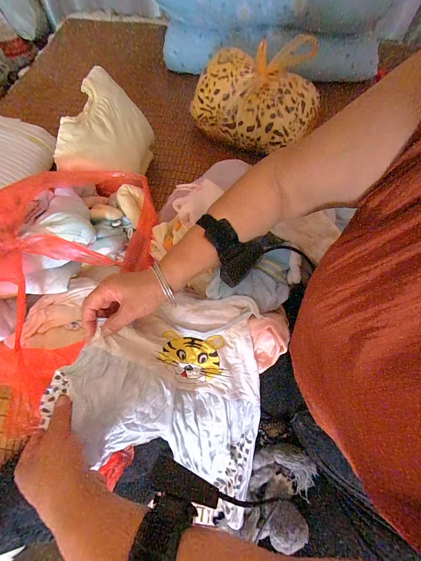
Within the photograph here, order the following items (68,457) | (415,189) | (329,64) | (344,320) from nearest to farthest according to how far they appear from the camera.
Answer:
(415,189) → (344,320) → (68,457) → (329,64)

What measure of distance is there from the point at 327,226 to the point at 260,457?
1.335 feet

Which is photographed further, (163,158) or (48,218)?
(163,158)

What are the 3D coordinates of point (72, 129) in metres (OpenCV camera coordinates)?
(-0.274, -0.300, 0.504)

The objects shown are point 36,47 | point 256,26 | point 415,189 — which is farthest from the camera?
point 36,47

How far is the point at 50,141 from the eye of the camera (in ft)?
2.335

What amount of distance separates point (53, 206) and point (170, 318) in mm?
292

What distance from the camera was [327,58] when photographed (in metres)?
0.696

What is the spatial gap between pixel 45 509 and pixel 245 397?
269 millimetres

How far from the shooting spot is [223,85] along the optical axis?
695 millimetres

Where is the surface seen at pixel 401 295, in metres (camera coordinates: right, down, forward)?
(0.146, 0.012, 0.194)

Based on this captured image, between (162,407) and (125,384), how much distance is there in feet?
0.200

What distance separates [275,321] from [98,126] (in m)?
0.543

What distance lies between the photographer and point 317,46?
2.181ft

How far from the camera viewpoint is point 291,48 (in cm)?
67.2

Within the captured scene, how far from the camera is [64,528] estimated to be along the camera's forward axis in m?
0.225

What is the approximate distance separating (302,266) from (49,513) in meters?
0.420

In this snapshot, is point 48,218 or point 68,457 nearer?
point 68,457

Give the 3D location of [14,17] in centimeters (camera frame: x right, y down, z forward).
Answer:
(-98.0, -131.5, 126.7)

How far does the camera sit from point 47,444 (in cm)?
27.9

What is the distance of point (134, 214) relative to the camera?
50.6cm

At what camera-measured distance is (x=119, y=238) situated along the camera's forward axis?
1.608ft
